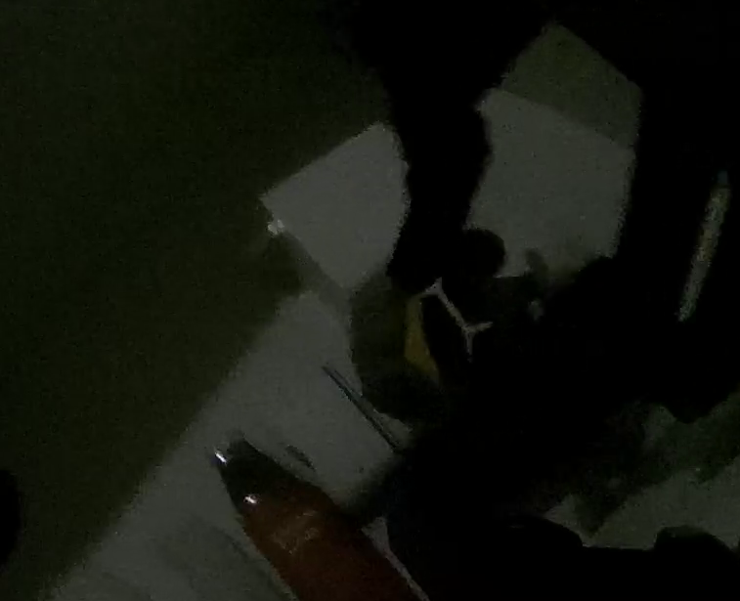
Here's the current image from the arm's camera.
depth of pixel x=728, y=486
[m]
0.226
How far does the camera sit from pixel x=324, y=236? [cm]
25.5
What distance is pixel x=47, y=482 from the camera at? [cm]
22.3
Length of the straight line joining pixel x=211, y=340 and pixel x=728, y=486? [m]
0.189
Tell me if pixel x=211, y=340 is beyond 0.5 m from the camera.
No
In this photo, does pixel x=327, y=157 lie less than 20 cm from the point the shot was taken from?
No
